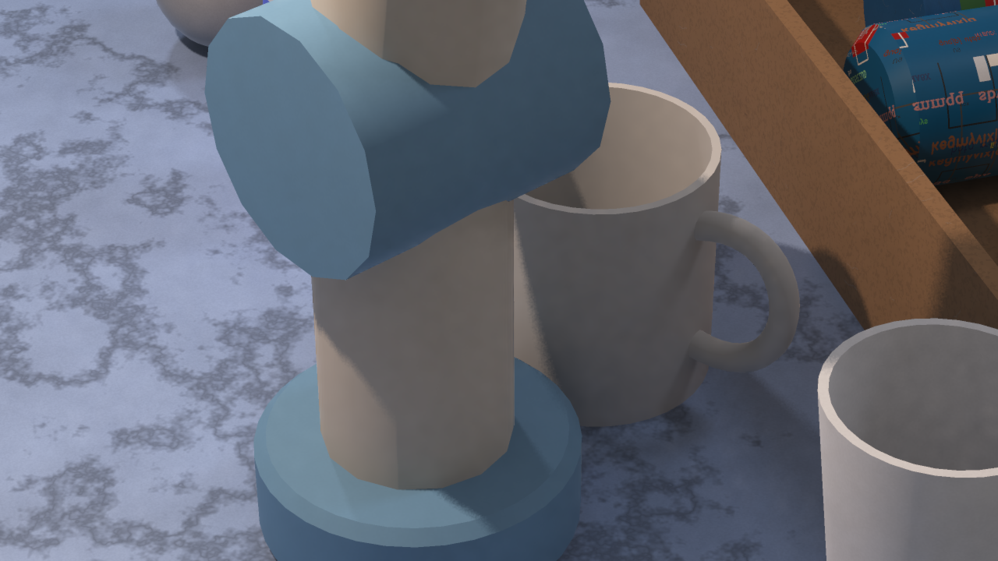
Where along the depth axis is the mug at pixel (638, 267), counting from the camera?
1) 1.316 m
2) 2.182 m
3) 0.794 m
3
Please report the distance between the lens and the point at (400, 167).
1) 0.658 m
2) 0.305 m
3) 0.141 m
1
How far apart are the point at (779, 126) and the mug at pixel (638, 267) in real space, point to point?
1) 0.080 m
2) 0.152 m
2
Which is farther away in this picture, the point at (486, 421) or the point at (779, 126)?
1) the point at (779, 126)
2) the point at (486, 421)
1
